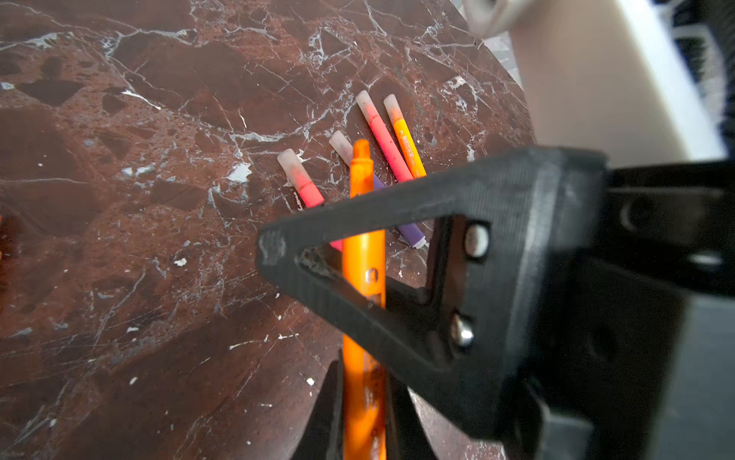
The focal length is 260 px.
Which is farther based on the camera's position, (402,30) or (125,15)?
(402,30)

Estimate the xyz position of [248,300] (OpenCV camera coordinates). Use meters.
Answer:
(-0.082, 0.046, 0.178)

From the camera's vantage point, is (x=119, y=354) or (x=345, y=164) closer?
(x=119, y=354)

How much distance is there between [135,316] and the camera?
0.497 feet

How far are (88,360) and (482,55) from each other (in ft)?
2.123

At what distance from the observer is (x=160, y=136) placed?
0.649 feet

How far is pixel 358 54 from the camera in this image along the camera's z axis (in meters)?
0.342

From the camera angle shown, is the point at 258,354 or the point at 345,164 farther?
the point at 345,164

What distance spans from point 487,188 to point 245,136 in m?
0.227

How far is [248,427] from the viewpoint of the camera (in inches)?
5.99

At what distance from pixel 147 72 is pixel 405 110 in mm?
262

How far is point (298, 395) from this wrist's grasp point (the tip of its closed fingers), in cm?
9.9

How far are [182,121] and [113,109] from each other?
0.043 m

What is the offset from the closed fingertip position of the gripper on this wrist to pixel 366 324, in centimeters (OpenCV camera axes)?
(0.1, -2.6, -2.3)

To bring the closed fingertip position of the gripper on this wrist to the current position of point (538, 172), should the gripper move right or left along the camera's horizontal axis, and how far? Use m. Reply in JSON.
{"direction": "right", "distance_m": 0.036}

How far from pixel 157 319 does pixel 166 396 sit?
0.041 meters

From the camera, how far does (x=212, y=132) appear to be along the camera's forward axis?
216 mm

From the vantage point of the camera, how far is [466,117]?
1.268ft

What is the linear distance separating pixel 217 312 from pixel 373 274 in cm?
13.3

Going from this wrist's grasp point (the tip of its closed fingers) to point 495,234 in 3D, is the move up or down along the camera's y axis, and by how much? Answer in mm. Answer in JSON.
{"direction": "up", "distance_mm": 50}

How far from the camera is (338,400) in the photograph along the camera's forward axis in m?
0.074

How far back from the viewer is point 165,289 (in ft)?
0.532

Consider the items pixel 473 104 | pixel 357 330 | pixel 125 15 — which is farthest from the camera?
pixel 473 104

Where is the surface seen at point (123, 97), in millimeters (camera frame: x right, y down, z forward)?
(-187, -94, 198)

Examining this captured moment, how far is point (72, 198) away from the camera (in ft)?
0.530

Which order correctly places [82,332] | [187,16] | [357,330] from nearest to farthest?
[357,330] < [82,332] < [187,16]

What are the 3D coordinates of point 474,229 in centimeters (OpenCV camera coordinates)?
(2.5, 0.0, 6.1)
